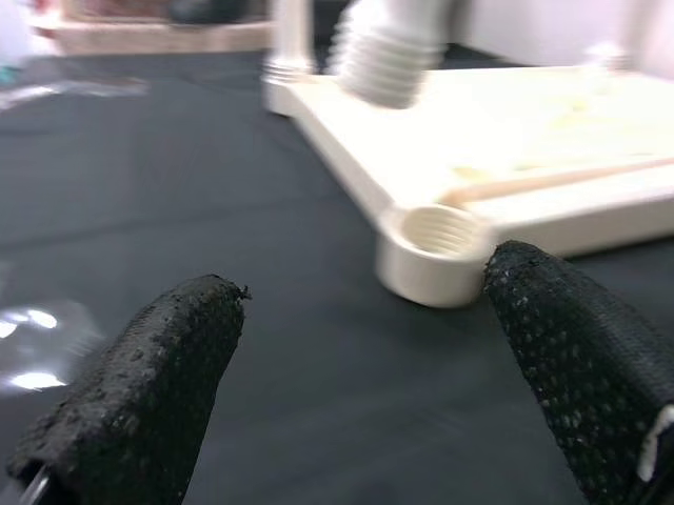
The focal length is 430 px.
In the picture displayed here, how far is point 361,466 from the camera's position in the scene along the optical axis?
0.16m

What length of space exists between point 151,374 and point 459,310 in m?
0.20

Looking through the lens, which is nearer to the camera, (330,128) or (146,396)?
(146,396)

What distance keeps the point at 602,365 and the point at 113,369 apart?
0.07m

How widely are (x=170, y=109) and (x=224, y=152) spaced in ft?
0.41

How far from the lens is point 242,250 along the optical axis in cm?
27.0

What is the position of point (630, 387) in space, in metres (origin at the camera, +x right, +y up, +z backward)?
(0.041, -0.019, -0.060)

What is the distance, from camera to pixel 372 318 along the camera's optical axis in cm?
22.8

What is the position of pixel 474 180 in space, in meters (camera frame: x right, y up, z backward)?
(0.089, 0.049, -0.289)

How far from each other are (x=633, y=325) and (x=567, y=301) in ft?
0.03

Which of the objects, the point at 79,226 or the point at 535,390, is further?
the point at 79,226

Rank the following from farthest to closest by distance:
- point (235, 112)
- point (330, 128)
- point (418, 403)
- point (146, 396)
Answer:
point (235, 112), point (330, 128), point (418, 403), point (146, 396)

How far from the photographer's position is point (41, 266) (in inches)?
9.69

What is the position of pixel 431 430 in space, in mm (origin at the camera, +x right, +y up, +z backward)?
(37, -74, -177)

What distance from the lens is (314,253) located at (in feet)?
0.89

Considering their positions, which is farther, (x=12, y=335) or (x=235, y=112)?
(x=235, y=112)

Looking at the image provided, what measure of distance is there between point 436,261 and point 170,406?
17.2 cm

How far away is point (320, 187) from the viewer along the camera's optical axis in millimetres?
342

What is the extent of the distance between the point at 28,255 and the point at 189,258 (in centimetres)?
9.5

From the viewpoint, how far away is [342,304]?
235 millimetres

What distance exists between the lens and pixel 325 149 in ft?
1.26

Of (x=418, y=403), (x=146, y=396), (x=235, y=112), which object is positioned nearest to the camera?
(x=146, y=396)

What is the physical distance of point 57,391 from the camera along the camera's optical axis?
18.3 centimetres
